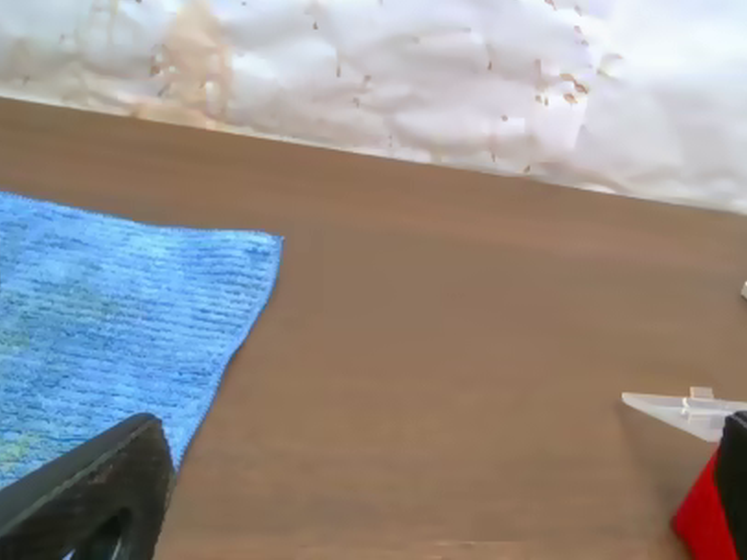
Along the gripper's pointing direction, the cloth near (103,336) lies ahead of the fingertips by 7 inches.
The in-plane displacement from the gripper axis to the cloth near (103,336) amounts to 7 inches to the left and 5 inches down.
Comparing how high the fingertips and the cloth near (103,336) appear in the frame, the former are lower.
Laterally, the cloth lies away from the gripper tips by 7 inches to the left.
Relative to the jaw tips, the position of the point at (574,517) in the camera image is lower.
